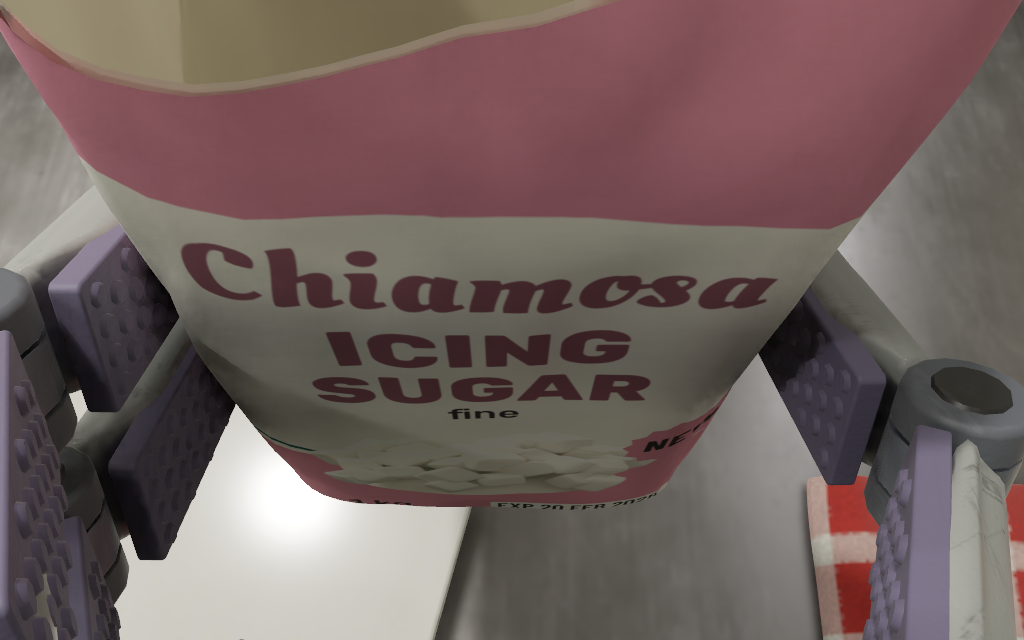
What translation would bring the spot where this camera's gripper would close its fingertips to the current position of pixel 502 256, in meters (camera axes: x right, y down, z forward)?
(0.003, -0.002, -0.053)

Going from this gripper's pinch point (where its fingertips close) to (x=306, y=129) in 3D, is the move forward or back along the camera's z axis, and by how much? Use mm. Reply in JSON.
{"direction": "back", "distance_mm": 67}

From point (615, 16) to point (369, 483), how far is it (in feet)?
0.391

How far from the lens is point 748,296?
3.45 inches

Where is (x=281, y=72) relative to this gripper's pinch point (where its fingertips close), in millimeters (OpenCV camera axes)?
(-36, -39, 11)

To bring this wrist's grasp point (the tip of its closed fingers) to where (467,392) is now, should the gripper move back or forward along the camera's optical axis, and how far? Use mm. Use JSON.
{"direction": "back", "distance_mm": 21}

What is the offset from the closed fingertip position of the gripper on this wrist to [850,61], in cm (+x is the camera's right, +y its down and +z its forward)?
(2.7, -1.3, -7.6)

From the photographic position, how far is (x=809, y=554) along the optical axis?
1.002ft

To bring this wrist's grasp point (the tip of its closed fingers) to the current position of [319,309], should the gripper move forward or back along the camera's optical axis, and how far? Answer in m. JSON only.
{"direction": "back", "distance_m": 0.042}

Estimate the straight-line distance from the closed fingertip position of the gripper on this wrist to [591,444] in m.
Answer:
0.030

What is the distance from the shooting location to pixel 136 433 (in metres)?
0.109

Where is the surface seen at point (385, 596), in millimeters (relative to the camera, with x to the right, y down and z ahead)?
(-43, 93, 278)

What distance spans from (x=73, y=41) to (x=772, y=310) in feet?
0.256

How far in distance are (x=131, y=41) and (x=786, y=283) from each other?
77mm

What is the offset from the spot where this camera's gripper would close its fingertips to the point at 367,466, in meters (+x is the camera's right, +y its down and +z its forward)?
(-0.022, 0.030, 0.012)

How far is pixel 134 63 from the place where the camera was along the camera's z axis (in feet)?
0.309

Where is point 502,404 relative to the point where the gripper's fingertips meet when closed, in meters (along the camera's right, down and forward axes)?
(0.002, 0.016, -0.016)

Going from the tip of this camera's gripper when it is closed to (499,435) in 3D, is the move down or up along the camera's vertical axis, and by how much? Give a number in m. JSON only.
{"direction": "down", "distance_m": 0.022}

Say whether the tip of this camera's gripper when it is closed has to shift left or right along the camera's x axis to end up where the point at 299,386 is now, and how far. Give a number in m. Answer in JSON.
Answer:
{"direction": "left", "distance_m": 0.025}

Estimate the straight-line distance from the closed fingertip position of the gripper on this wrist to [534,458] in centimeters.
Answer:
3.0
